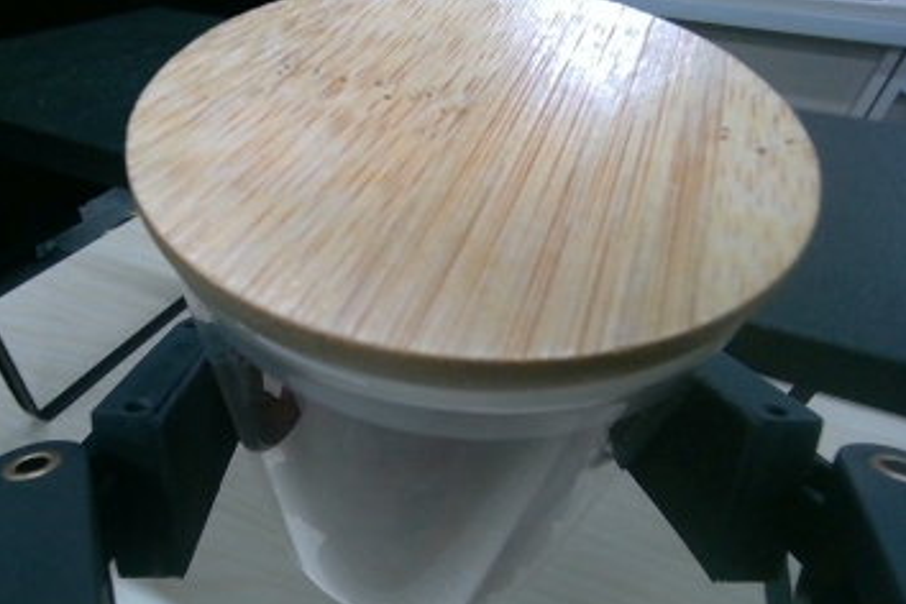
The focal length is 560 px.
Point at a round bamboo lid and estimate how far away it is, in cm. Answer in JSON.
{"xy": [477, 190], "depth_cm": 5.9}
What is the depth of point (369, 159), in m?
0.062
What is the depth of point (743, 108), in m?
0.070
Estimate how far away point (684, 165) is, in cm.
6.2
